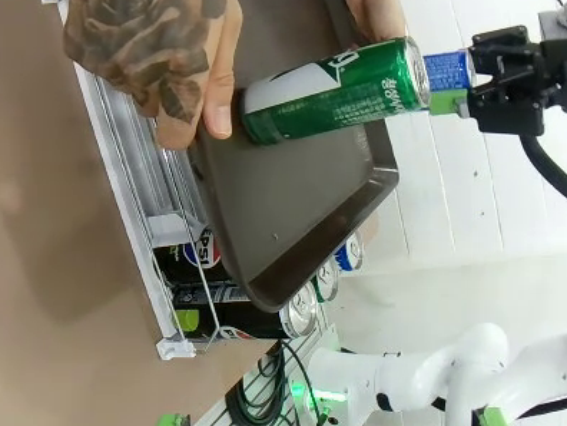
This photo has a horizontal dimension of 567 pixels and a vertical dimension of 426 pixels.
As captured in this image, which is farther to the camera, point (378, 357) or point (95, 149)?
point (378, 357)

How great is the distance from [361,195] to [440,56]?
0.636 feet

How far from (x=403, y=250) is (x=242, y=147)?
176.7 cm

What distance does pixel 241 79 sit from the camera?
1.310ft

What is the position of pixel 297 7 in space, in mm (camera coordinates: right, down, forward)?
(16, -220, 529)

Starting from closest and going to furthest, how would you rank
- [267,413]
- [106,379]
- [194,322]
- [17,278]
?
[17,278] → [106,379] → [194,322] → [267,413]

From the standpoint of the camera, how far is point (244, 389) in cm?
83.0

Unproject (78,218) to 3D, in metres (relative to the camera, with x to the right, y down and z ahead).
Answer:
(-0.177, 0.003, 0.426)

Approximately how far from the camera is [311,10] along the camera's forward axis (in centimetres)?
56.4

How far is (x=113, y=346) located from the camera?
1.447 feet

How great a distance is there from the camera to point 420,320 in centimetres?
208.9

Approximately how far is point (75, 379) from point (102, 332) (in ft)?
0.166

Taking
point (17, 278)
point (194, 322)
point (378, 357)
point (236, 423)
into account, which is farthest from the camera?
point (378, 357)

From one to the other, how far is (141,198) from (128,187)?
0.021 metres

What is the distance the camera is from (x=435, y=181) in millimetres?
1941

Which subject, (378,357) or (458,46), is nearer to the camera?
(378,357)

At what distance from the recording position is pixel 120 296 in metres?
0.458

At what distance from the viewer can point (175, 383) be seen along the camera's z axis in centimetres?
50.3

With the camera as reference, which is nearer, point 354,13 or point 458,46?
point 354,13

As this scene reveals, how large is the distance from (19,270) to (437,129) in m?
1.758

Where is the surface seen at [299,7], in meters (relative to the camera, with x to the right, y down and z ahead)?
(0.020, -0.222, 0.534)

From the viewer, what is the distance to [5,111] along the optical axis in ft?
1.220

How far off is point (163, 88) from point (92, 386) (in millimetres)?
278
